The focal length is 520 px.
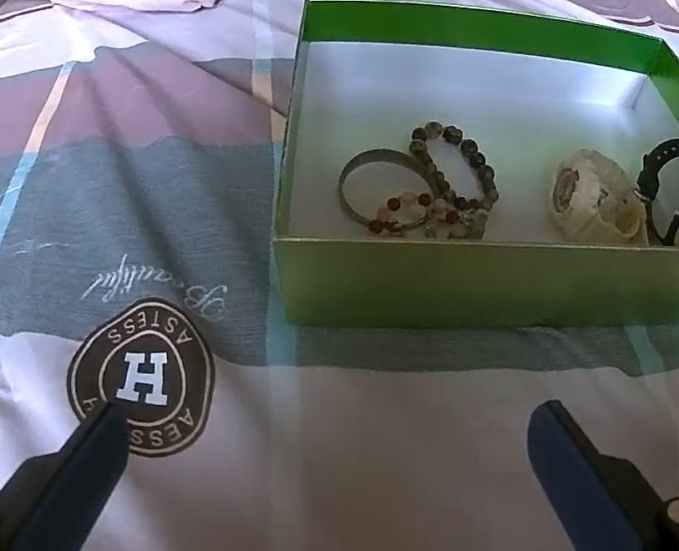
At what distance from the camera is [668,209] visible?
0.988 ft

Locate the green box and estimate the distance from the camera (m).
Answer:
(525, 283), 0.222 m

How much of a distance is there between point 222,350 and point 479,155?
0.650 ft

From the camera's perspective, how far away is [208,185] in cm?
30.8

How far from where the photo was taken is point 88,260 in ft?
0.91

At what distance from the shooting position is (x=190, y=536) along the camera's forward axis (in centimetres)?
19.8

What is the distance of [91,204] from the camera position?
11.81 inches

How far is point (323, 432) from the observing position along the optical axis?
0.23m

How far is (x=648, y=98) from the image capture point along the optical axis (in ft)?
1.11

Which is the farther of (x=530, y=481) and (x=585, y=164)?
(x=585, y=164)

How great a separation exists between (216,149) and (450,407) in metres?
0.22

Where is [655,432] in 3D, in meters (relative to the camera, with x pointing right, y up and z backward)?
(0.164, -0.082, -0.223)

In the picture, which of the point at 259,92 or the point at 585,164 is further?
the point at 259,92

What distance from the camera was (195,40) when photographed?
1.343 feet

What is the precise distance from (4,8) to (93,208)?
0.45m

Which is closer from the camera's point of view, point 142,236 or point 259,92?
point 142,236

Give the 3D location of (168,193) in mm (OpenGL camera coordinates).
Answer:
(-106, 51, -305)

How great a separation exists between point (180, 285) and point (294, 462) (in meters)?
0.11
